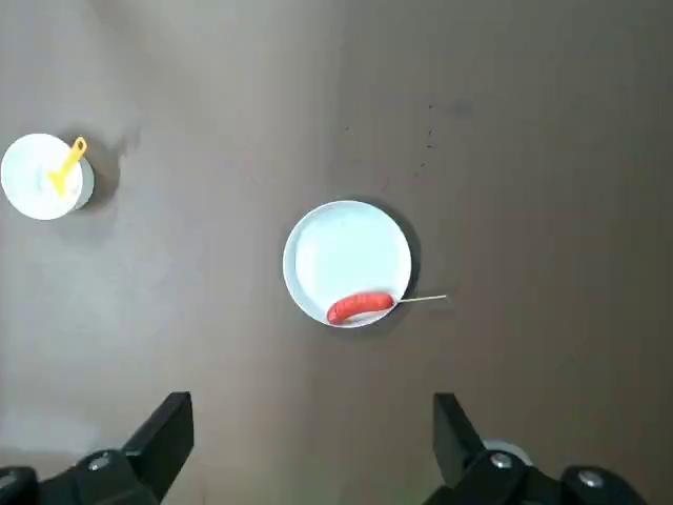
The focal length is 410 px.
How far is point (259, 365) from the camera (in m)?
0.627
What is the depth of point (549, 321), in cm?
59.8
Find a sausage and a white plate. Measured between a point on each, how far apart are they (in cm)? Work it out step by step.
Sausage: at (374, 300), depth: about 57.9 cm
White plate: at (347, 247), depth: about 59.7 cm
Difference across the image: about 8.4 cm
Depth difference = 59.7 - 57.9 = 1.8 cm
Straight-line distance = sqrt(difference across the image^2 + depth difference^2) = sqrt(8.4^2 + 1.8^2) = 8.6 cm
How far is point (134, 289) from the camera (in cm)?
62.3
